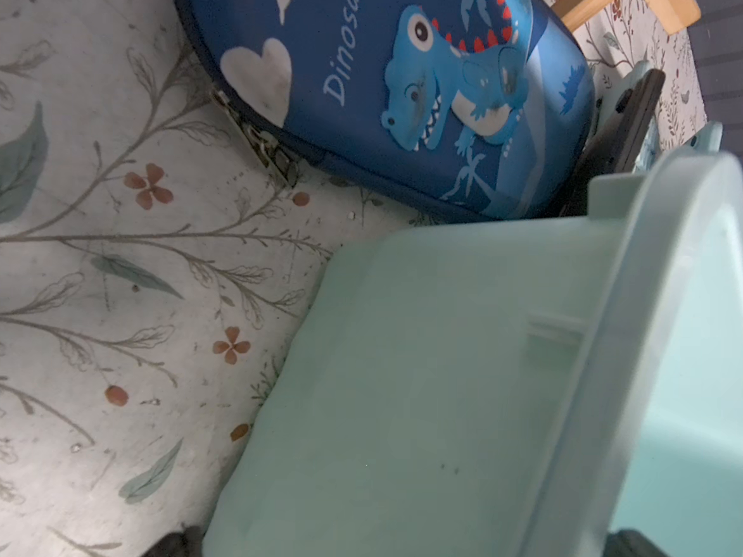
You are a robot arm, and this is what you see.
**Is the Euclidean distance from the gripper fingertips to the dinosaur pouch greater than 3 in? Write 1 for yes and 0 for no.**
1

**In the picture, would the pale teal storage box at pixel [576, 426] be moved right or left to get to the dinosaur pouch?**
left

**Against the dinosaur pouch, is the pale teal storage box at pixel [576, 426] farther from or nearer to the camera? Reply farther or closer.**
closer

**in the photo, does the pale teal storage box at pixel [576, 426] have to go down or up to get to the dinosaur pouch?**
up

